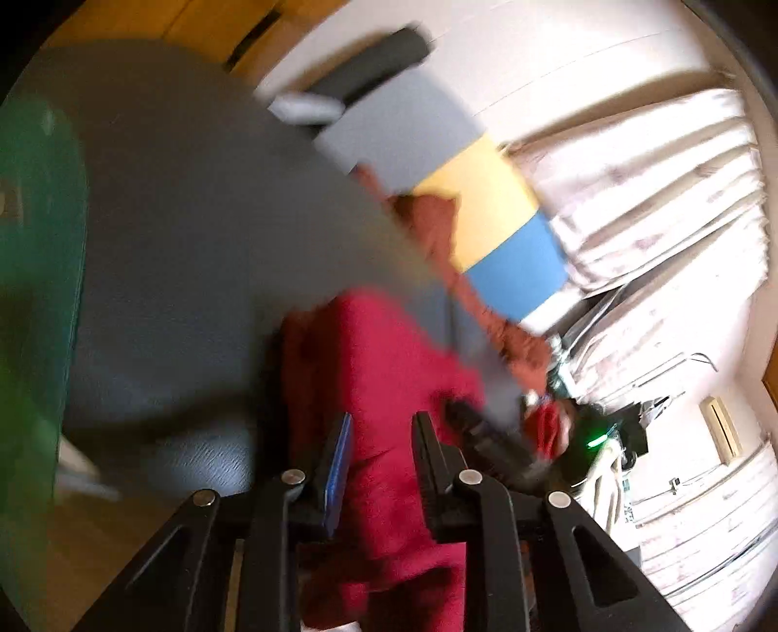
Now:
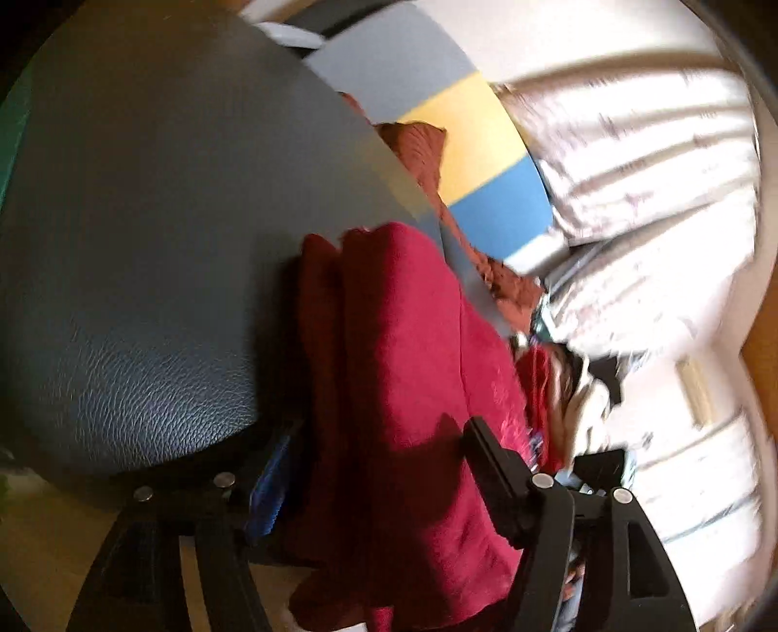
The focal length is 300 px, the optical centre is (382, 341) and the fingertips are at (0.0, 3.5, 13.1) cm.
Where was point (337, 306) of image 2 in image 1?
[314, 372]
